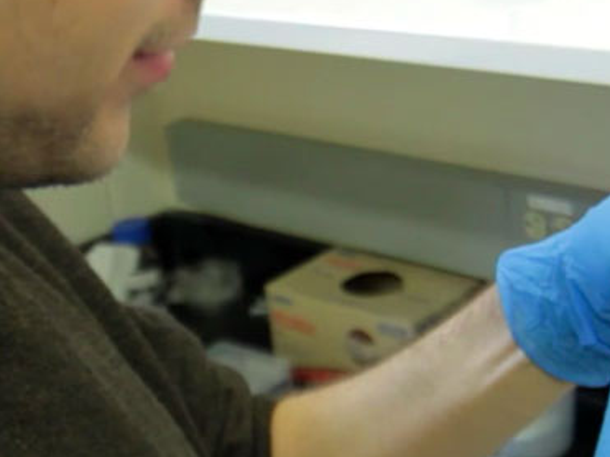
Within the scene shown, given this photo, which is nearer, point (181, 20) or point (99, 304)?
point (181, 20)

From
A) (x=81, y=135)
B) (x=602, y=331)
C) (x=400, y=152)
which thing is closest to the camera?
(x=81, y=135)

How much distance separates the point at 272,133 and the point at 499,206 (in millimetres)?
435

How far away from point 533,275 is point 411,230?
713mm

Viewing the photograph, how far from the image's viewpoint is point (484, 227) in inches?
56.9

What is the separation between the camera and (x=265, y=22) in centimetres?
109

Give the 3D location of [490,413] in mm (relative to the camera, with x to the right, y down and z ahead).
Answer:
(150, 149, 888)

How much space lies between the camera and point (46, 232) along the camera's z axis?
86cm

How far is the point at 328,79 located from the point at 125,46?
39.9 inches

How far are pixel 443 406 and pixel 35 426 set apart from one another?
35cm

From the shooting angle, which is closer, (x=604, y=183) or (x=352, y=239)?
(x=604, y=183)

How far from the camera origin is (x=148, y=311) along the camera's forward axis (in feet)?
3.06

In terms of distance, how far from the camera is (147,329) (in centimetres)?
90

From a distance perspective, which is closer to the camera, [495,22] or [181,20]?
[181,20]

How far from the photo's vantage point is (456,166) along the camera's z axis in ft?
4.78

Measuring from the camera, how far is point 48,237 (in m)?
0.86

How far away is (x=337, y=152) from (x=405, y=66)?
182 mm

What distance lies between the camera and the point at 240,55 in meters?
1.72

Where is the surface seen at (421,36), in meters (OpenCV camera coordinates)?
(0.10, -0.16, 0.94)

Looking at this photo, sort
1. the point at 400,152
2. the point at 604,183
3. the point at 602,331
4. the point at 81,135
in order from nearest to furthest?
the point at 81,135
the point at 602,331
the point at 604,183
the point at 400,152

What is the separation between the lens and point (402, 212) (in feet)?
5.09

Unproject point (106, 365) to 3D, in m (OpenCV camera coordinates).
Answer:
(-0.14, 0.10, 0.77)

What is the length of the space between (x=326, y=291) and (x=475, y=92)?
13.4 inches
